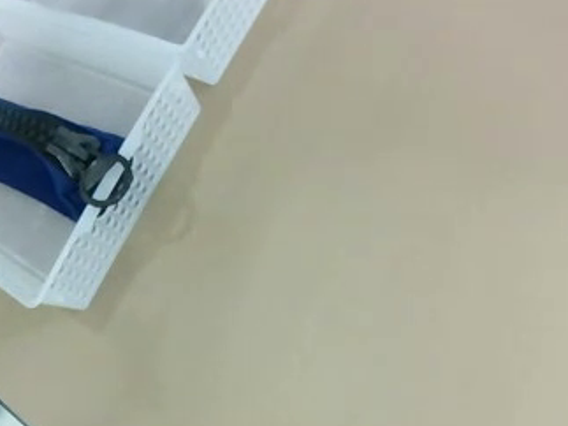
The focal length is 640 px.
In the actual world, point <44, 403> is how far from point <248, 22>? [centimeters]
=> Somewhere around 36.0 centimeters.
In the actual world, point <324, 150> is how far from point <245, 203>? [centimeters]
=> Somewhere around 7.2 centimeters.
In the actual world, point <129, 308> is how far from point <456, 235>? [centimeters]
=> Somewhere around 25.1 centimeters.
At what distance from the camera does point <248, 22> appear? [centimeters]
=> 53.1 centimeters, roughly.
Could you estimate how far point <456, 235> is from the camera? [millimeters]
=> The camera is 435 millimeters from point <456, 235>.
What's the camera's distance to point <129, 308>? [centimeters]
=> About 48.1 centimeters.
